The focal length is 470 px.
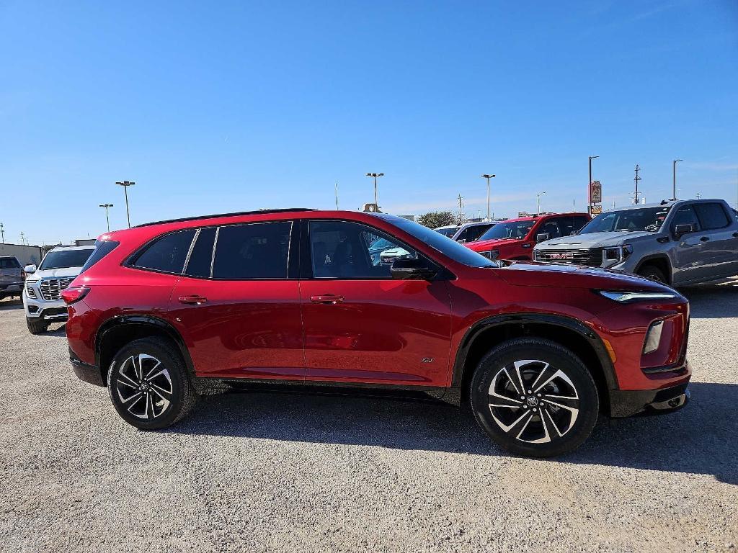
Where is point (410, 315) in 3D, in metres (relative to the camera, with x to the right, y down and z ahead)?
(0.28, 0.26, 3.20)

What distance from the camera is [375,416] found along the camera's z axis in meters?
3.95

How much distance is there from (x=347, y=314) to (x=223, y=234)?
1302 mm

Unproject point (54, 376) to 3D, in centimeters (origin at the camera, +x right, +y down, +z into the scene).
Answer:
(-382, 122, 573)

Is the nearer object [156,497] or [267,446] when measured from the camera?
[156,497]

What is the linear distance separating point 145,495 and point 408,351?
1.85 m

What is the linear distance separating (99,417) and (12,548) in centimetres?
194

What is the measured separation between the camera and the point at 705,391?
4.14m

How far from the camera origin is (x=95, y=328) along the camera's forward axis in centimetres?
389

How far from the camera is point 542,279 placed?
122 inches

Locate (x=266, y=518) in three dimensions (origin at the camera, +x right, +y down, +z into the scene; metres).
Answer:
(-0.56, 1.32, 2.58)

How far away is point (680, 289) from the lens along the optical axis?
1023 centimetres

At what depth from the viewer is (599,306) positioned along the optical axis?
116 inches

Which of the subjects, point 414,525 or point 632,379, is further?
point 632,379

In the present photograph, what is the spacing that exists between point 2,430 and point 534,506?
4267 millimetres

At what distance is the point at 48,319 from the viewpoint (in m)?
9.18

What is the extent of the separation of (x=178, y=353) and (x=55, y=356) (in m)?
4.44

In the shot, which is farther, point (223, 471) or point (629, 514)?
point (223, 471)

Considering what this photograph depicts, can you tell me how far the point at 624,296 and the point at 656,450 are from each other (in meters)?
1.08

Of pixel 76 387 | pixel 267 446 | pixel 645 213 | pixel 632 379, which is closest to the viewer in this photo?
pixel 632 379

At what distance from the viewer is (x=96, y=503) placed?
278 centimetres

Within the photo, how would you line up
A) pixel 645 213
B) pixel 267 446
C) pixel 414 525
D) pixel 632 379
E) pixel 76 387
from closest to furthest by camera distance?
pixel 414 525
pixel 632 379
pixel 267 446
pixel 76 387
pixel 645 213

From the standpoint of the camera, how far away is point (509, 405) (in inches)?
121
